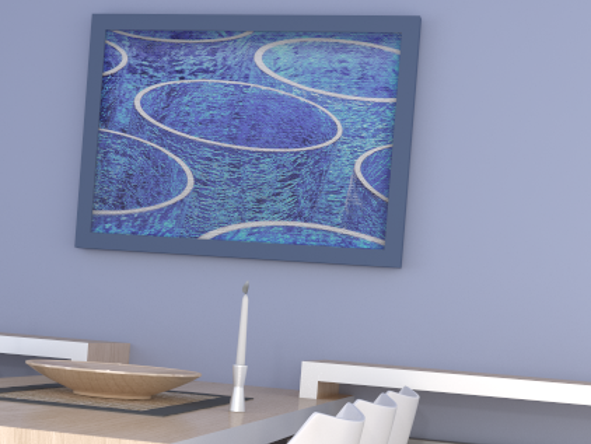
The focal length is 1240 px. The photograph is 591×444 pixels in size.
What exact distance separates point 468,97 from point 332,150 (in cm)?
52

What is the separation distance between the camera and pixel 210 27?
4.73m

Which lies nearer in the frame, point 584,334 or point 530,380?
point 530,380

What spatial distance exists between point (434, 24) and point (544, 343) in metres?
1.22

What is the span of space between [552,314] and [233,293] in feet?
3.81

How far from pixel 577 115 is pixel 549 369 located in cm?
89

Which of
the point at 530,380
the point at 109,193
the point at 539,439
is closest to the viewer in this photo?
the point at 530,380

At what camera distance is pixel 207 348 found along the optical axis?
4691 millimetres

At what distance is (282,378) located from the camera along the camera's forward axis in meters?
4.62

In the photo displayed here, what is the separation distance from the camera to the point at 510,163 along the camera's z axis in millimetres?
4541

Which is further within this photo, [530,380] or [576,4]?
[576,4]

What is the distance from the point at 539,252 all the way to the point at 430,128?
60 centimetres

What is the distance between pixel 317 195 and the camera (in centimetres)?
460

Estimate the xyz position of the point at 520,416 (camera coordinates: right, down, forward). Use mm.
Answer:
(796, 692, 4447)

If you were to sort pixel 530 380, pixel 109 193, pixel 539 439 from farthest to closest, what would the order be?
pixel 109 193 → pixel 539 439 → pixel 530 380

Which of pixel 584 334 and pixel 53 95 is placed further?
pixel 53 95

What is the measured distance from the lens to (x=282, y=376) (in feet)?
15.2

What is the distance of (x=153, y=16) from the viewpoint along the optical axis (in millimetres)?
4782

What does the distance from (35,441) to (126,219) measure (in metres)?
2.44

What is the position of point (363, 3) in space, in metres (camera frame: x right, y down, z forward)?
(0.24, -0.80, 4.70)

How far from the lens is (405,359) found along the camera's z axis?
455cm

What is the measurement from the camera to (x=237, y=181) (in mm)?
4661

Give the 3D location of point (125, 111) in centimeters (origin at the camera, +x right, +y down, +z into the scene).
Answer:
(-65, -42, 477)
